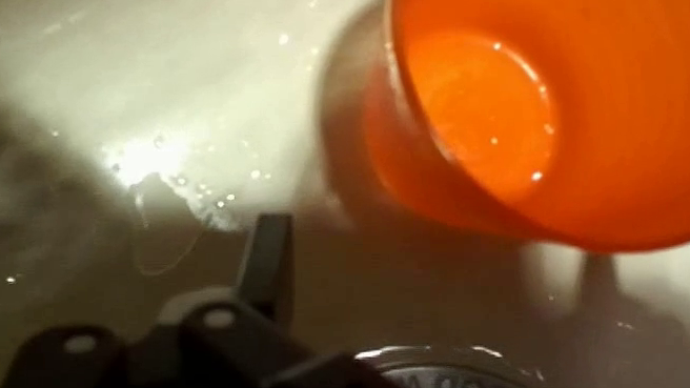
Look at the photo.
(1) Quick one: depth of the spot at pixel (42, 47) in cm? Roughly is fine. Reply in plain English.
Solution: Looks like 19 centimeters.
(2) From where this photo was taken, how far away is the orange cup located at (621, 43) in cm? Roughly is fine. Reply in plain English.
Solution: Roughly 18 centimeters.
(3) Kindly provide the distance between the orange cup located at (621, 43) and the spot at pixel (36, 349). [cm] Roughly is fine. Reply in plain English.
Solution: About 14 centimeters.
